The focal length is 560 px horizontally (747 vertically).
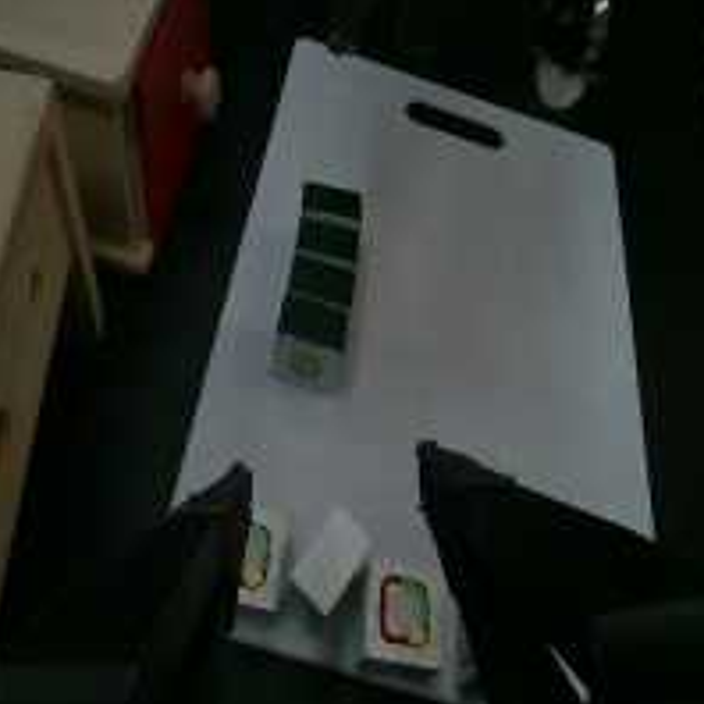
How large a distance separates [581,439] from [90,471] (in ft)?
0.90

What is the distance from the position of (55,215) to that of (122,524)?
11.3 centimetres

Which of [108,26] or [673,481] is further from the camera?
[673,481]

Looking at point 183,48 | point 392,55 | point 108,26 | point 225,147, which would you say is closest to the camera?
point 108,26

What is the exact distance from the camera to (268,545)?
251 millimetres

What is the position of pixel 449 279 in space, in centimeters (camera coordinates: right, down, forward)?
(6.2, -3.4, 36.2)

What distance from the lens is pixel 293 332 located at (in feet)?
0.93

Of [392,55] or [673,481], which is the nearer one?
[673,481]

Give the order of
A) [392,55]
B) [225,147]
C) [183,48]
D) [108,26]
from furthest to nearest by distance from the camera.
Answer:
1. [392,55]
2. [225,147]
3. [183,48]
4. [108,26]

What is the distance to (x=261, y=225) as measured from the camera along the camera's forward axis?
1.156 ft

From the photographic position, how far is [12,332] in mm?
196

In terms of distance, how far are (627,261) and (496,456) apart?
0.17 m

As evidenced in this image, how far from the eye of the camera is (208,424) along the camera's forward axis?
0.958 feet

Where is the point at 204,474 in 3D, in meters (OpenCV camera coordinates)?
(-0.076, 0.047, 0.281)

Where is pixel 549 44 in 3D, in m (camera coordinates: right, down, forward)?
(0.150, -0.176, 0.440)

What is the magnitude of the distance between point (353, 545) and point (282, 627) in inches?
1.96

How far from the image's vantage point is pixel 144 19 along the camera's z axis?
26.3 cm

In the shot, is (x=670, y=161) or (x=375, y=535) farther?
(x=670, y=161)

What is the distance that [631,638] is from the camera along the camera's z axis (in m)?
0.07

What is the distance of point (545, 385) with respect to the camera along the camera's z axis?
342mm

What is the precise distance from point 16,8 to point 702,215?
45.7cm

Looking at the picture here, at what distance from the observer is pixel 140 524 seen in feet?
0.88

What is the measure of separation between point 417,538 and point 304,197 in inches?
6.13
